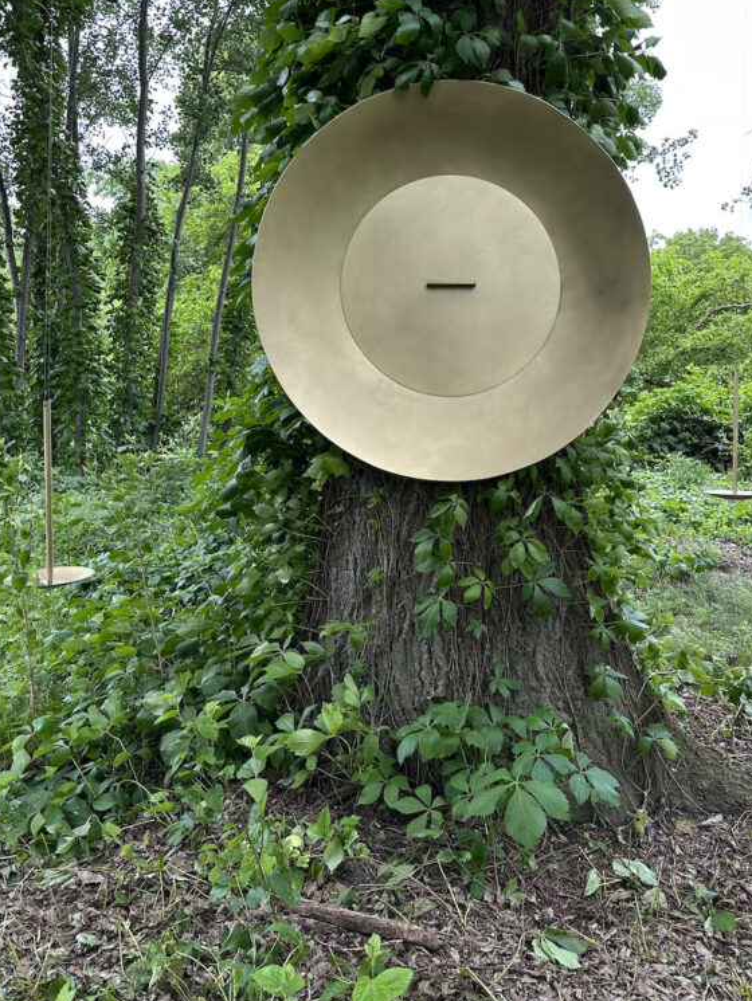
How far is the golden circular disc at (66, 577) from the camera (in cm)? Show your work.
Endpoints: (36, 575), (95, 575)
Actual size ≈ 24.0 cm
Apparent size = 95 − 36 = 59 px
Focal length ≈ 790 px
Depth = focal length × actual size / apparent size = 790 × 24.0 / 59 = 321.4 cm
